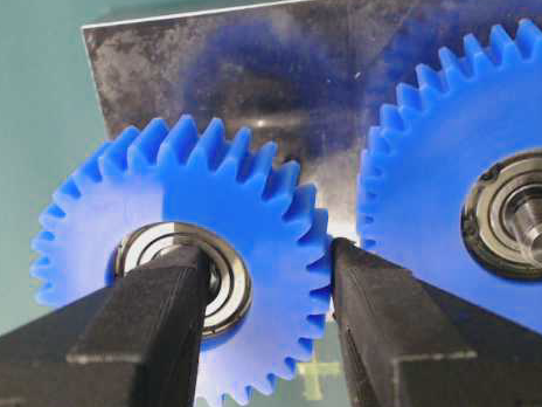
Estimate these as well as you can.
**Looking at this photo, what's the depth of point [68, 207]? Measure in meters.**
0.163 m

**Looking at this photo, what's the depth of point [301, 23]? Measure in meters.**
0.183 m

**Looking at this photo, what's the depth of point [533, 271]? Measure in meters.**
0.174 m

